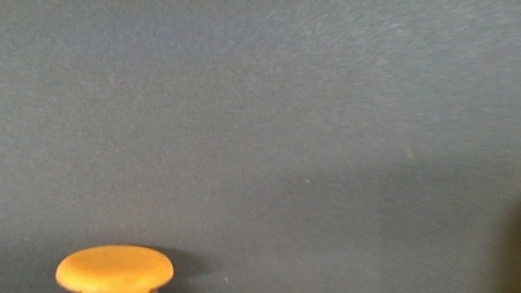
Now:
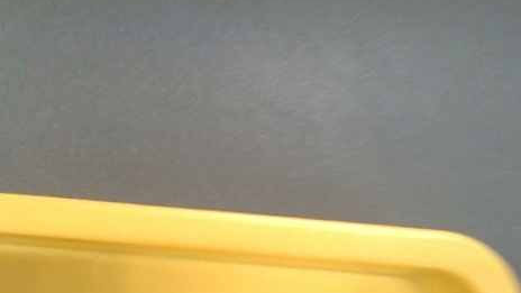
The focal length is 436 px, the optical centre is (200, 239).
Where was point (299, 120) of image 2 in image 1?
out of view
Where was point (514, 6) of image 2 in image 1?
out of view
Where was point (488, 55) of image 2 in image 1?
out of view
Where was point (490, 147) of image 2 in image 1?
out of view
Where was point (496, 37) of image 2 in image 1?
out of view
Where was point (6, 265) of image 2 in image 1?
out of view
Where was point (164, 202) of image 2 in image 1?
out of view
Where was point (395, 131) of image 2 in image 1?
out of view
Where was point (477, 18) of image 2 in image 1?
out of view
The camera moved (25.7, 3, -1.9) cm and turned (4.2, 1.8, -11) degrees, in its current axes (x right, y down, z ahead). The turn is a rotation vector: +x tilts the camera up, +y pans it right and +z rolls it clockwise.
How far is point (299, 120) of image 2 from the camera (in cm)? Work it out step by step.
Same point in image 1: out of view, so can't triangulate
Estimated depth: about 18.3 cm
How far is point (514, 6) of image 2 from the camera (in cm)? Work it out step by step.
Same point in image 1: out of view, so can't triangulate
Estimated depth: about 17.8 cm
